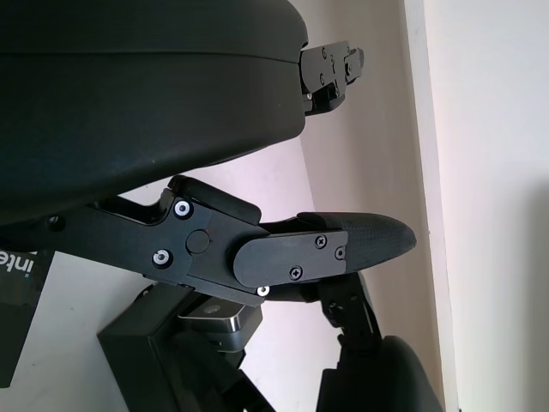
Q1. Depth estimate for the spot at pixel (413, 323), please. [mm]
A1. 508

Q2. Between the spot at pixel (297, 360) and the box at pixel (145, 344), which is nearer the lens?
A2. box at pixel (145, 344)

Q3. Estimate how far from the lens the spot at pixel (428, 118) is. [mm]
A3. 385

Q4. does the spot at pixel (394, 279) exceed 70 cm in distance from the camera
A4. Nope.

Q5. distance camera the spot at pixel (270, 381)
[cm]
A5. 31.4

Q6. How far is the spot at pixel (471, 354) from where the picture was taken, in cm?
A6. 48.6

